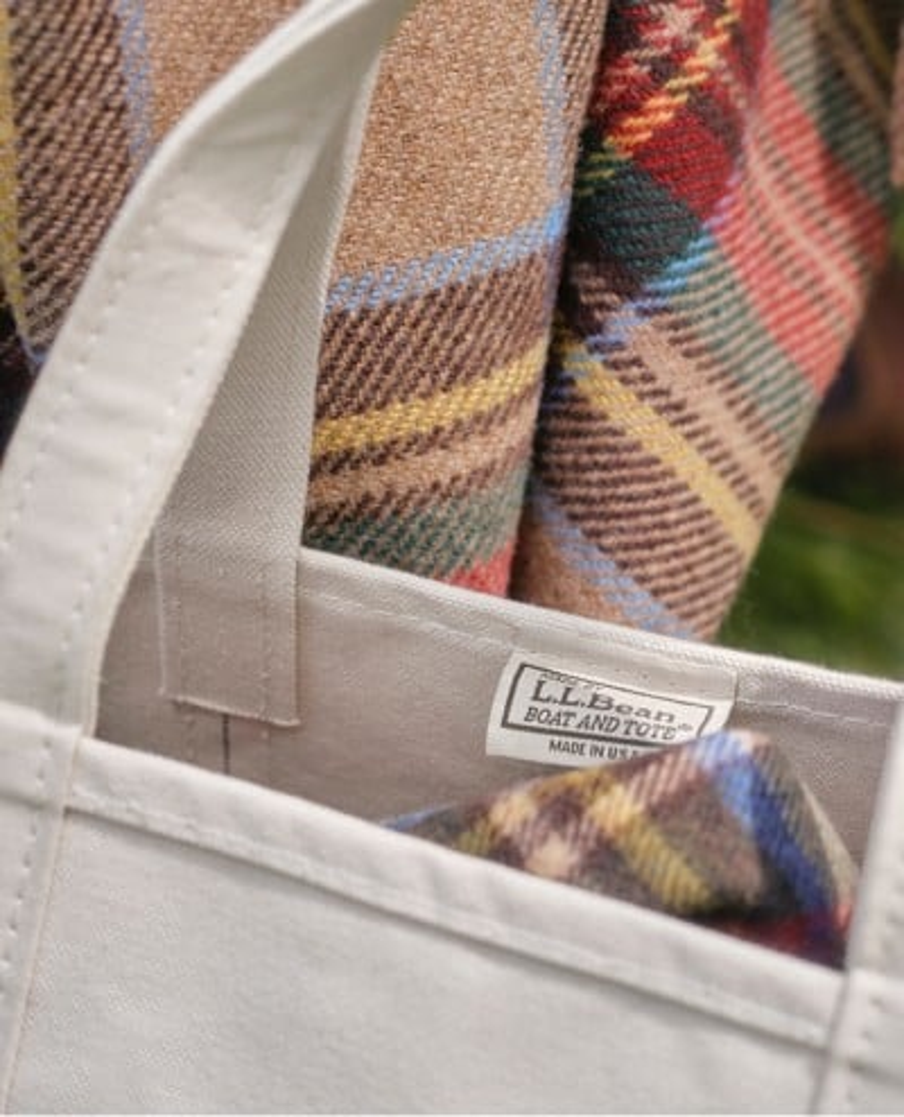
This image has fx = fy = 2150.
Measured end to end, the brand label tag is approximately fifty-eight millimetres.
